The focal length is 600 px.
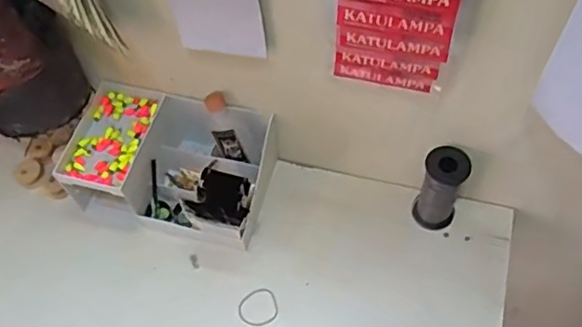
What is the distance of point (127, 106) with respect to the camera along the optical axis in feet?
2.486

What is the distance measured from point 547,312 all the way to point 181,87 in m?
0.813

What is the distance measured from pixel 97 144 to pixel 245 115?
0.186 meters

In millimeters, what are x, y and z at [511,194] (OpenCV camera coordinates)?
(268, 37, 730)

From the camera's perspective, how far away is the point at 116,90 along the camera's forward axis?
77.0cm

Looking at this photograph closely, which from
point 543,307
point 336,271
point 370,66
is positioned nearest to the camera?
point 370,66

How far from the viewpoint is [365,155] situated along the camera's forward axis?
2.494ft

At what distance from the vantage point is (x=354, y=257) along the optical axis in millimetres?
732

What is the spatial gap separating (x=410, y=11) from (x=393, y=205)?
318mm

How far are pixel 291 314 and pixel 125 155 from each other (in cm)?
27.4

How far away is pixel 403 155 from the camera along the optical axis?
2.434 feet

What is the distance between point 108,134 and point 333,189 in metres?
0.291

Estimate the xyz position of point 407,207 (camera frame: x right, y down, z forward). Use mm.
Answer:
(147, 55, 755)

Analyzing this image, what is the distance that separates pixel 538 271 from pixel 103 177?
2.601ft

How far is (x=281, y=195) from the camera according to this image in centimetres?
77.9

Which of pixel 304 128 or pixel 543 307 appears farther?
pixel 543 307

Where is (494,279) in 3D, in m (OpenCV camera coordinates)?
(0.236, 0.135, 0.697)

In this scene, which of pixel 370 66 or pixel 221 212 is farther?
pixel 221 212

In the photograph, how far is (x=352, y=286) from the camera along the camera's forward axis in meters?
0.714

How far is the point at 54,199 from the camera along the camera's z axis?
30.53 inches

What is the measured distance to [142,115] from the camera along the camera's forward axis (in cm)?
75.0

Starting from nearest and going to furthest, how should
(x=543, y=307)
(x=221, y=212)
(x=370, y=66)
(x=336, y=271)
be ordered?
(x=370, y=66) → (x=221, y=212) → (x=336, y=271) → (x=543, y=307)

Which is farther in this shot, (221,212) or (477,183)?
(477,183)
